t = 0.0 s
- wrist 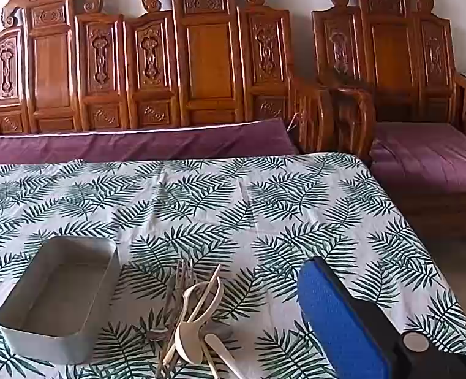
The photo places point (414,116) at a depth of 1.55 metres.
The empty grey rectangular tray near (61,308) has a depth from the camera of 0.48 metres.
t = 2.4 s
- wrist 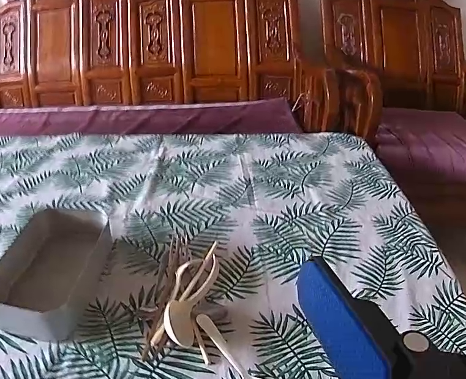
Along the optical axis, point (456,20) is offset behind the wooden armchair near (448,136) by 0.20 metres.
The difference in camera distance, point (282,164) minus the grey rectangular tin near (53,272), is 0.32 metres.
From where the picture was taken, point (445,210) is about 1.05 metres away.
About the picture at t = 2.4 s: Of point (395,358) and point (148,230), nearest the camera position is point (395,358).
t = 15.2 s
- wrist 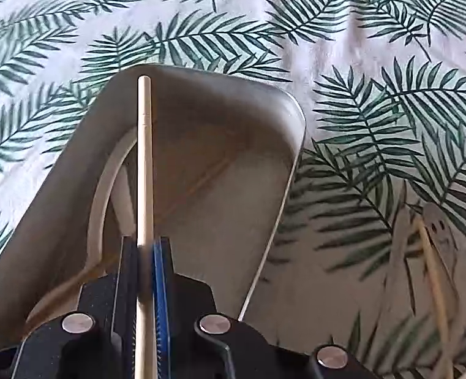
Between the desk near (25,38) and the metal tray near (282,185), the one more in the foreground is the metal tray.
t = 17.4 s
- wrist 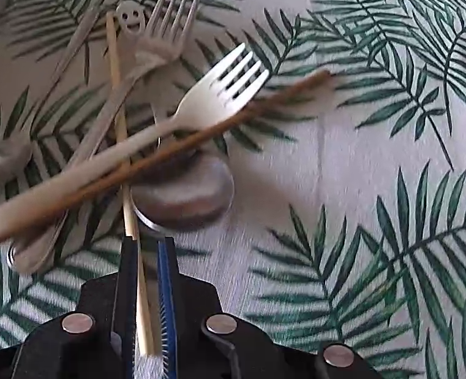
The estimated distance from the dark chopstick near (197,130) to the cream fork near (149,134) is 0.02 metres.
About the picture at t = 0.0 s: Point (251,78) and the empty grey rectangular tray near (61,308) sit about 1.25 metres from each other.
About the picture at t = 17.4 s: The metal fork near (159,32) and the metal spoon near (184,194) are 0.11 metres apart.
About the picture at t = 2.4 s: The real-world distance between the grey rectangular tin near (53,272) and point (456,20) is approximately 1.81 metres.
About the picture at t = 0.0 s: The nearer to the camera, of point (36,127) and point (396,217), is point (396,217).
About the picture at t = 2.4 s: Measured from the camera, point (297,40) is 1.45 metres away.
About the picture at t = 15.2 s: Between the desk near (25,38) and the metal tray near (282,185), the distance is 0.31 metres.
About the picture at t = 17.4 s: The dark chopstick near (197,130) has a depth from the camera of 0.18 metres.
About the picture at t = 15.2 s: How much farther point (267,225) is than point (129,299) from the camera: 0.14 metres.
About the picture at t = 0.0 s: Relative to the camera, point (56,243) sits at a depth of 0.55 metres.
